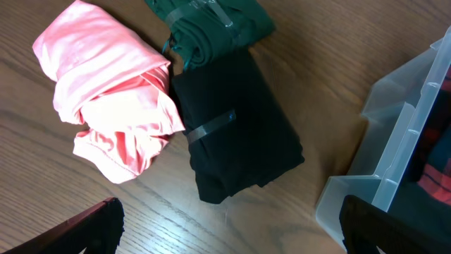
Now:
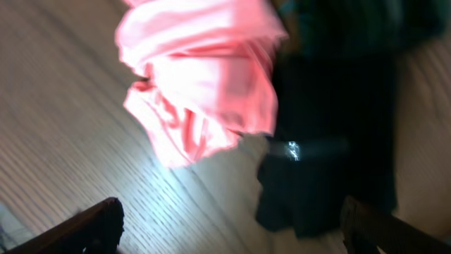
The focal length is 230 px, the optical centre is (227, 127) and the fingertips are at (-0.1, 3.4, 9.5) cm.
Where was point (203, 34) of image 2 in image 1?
[110, 79]
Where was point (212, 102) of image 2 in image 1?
[132, 120]
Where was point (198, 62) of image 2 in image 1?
[113, 96]
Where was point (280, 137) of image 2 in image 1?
[190, 128]
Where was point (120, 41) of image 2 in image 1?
[55, 107]
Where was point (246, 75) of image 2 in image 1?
[151, 95]
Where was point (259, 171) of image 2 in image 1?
[190, 162]
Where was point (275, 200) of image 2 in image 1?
[205, 175]
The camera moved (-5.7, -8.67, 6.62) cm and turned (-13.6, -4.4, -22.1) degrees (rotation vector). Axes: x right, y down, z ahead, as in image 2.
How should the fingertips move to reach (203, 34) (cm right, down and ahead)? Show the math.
Same point in image 1: (110, 79)
Lens distortion: small
Without the rotation = (110, 79) rotated by (13.6, 4.4, 22.1) degrees = (159, -20)
Shift in y = -20 − 34 = -54 px
Pixels from centre = -20 − 127 = -147 px
Depth = (focal length × move down − pixels from centre × move ahead) / shift = (230 × (-8.67) − (-147) × 6.62) / (-54) = (-1994.1 − (-973.14)) / (-54) = -1020.96 / (-54) = 18.9 cm
Right of the camera = (x − centre x) × depth / focal length = (203 − 227) × 18.9 / 230 = -2.0 cm
Down from the camera = (y − centre y) × depth / focal length = (34 − 127) × 18.9 / 230 = -7.6 cm
Offset = (right, down, depth) − fingertips = (-2.0, -7.6, 18.9) − (-0.1, 3.4, 9.5) = (-1.9, -11.0, 9.4) cm
Is that point where the fingertips would close? no
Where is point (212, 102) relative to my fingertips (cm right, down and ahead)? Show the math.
Same point in image 1: (132, 120)
Lens distortion: small
Without the rotation = (132, 120) rotated by (13.6, 4.4, 22.1) degrees = (168, 33)
Shift in y = 33 − 102 = -69 px
Pixels from centre = 33 − 127 = -94 px
Depth = (focal length × move down − pixels from centre × move ahead) / shift = (230 × (-8.67) − (-94) × 6.62) / (-69) = (-1994.1 − (-622.28)) / (-69) = -1371.82 / (-69) = 19.9 cm
Right of the camera = (x − centre x) × depth / focal length = (212 − 227) × 19.9 / 230 = -1.3 cm
Down from the camera = (y − centre y) × depth / focal length = (102 − 127) × 19.9 / 230 = -2.2 cm
Offset = (right, down, depth) − fingertips = (-1.3, -2.2, 19.9) − (-0.1, 3.4, 9.5) = (-1.2, -5.6, 10.4) cm
Is that point where the fingertips would close? no
